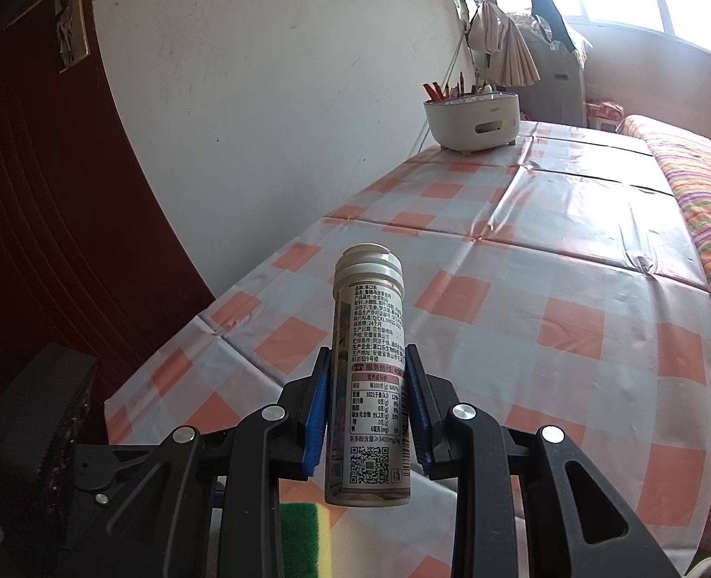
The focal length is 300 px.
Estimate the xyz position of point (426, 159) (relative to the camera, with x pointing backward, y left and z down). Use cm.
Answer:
(-57.3, -14.8, -27.2)

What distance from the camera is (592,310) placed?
7.56 inches

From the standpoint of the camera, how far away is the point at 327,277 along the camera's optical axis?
0.340 metres

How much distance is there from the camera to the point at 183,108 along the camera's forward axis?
405 mm

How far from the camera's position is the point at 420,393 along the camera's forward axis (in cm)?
9.4

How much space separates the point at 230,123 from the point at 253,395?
1.679 ft

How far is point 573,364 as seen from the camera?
0.549ft

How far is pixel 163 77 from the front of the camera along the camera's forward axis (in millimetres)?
349

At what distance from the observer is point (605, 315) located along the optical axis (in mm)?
184

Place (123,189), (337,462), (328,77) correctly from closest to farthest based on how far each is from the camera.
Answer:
(337,462) → (123,189) → (328,77)

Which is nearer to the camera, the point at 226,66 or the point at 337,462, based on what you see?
the point at 337,462

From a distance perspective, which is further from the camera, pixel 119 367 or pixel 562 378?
pixel 119 367

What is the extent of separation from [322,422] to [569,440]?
0.259 feet

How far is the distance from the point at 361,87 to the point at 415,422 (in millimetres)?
847

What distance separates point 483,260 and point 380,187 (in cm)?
28.4

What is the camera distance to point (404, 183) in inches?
19.41

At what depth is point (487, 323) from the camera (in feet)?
0.737

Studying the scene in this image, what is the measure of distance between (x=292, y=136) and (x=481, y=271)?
1.737ft

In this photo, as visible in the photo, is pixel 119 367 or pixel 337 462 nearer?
pixel 337 462

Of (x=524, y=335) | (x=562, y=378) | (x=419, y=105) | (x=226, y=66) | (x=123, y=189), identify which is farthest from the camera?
(x=419, y=105)

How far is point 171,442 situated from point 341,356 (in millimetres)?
67

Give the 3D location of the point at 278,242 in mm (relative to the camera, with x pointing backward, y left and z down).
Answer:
(-655, 174, -103)

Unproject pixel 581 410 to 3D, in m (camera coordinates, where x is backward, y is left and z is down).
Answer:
(-0.141, -0.147, 0.081)
